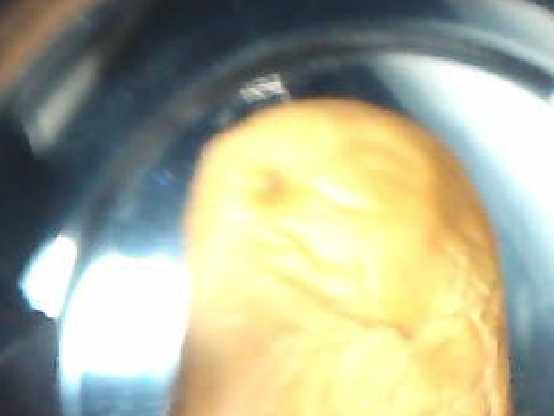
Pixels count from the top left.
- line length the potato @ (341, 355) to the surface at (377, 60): 0.083 m
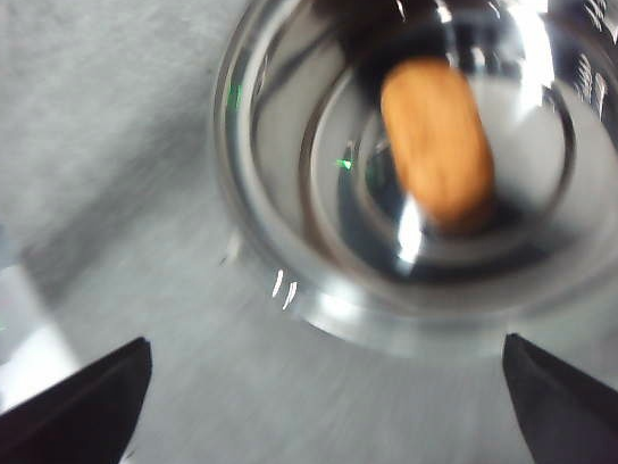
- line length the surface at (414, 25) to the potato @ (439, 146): 0.097 m
